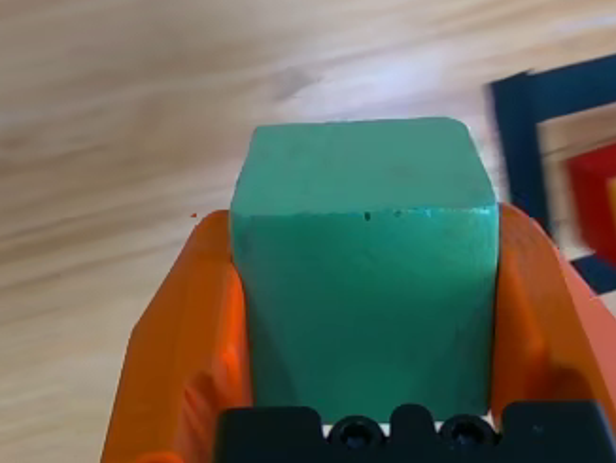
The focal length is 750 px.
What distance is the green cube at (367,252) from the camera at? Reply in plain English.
The camera is 0.118 metres from the green cube at (367,252).
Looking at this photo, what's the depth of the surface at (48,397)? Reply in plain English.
0.302 metres, roughly.
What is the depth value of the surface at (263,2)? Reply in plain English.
That's 0.273 metres.
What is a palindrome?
A palindrome is a word or phrase that reads the same forwards and backwards, such as "level".
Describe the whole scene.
A green block is held between the two orange fingers of a gripper, above a light wooden surface. At the right edge there is a dark blue angular frame shape with a red shape inside it and a bit of yellow. Black parts of the gripper show along the bottom.
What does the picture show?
It shows an orange gripper holding a green block over a light wood-grain surface.
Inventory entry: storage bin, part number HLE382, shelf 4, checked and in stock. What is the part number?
HLE382
